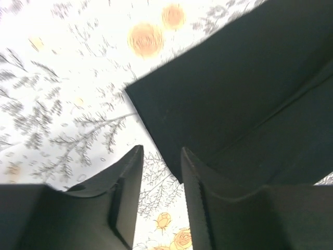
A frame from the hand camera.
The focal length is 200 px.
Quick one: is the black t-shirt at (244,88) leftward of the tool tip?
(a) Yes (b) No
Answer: (b)
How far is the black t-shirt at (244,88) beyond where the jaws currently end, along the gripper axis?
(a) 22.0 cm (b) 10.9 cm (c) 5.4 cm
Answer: (b)
